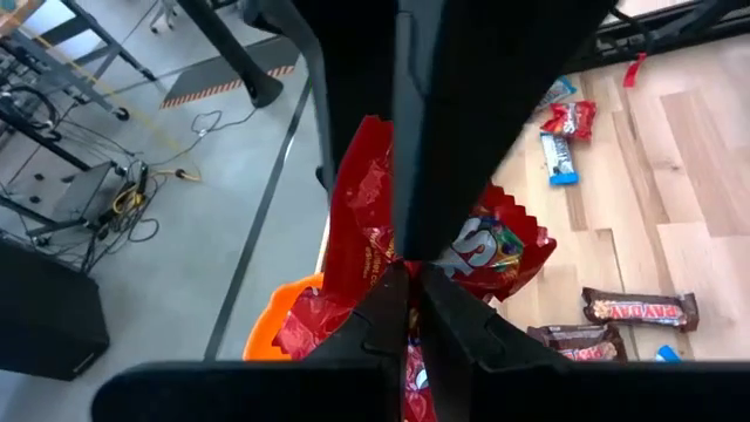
Moving the orange basket seen at 259,349 over to the red candy wrapper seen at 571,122 requires a horizontal shift in the frame to the right.
The answer for where the red candy wrapper is vertically in the image relative to the orange basket seen at 259,349 is up.
